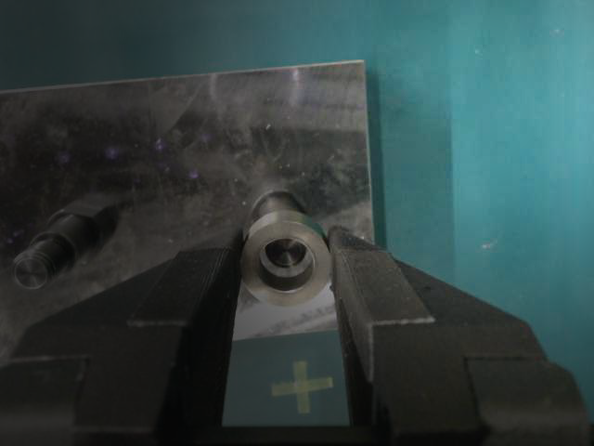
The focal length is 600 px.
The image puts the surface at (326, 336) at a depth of 25.9 centimetres.
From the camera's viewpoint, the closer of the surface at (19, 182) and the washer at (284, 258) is the washer at (284, 258).
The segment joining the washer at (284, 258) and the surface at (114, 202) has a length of 8.2 centimetres.
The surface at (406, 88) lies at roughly 23.6 centimetres from the camera.
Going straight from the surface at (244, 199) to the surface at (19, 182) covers 7.8 centimetres.
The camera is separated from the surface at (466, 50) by 23.5 centimetres.
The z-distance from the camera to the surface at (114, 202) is 21.4 centimetres.
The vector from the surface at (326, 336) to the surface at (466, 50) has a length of 13.0 centimetres.
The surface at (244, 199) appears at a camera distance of 21.7 centimetres.
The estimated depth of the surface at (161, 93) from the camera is 20.6 centimetres.
